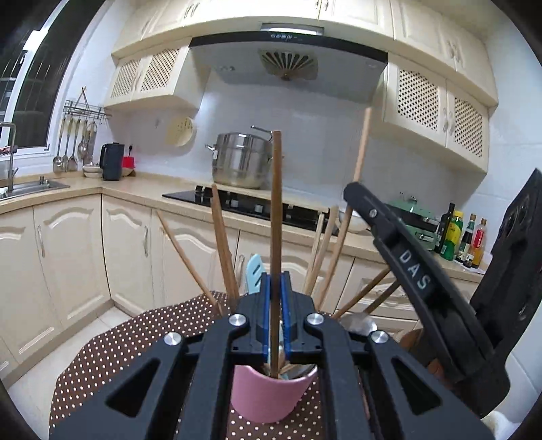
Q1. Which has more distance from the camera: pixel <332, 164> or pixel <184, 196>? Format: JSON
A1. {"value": "pixel <332, 164>"}

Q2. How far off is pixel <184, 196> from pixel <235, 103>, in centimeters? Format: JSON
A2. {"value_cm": 74.5}

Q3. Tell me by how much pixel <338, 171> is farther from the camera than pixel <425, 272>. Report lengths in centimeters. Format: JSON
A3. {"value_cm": 108.6}

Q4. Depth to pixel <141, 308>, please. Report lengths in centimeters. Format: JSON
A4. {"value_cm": 93.6}

